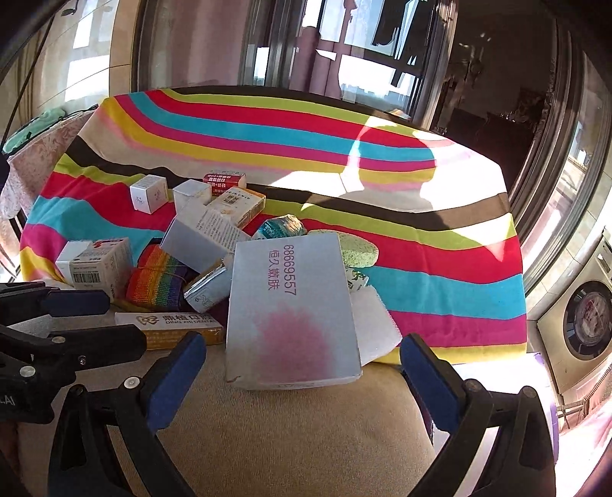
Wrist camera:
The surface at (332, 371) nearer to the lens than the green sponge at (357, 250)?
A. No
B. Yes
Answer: B
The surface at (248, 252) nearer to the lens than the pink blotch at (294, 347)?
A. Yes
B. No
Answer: B
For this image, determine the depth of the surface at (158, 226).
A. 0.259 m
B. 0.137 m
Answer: A
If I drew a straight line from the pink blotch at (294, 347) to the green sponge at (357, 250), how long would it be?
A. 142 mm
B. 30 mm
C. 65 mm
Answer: A
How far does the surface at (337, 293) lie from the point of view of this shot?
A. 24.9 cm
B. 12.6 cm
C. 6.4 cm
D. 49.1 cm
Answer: B
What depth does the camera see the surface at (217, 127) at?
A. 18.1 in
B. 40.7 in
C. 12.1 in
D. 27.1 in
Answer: A
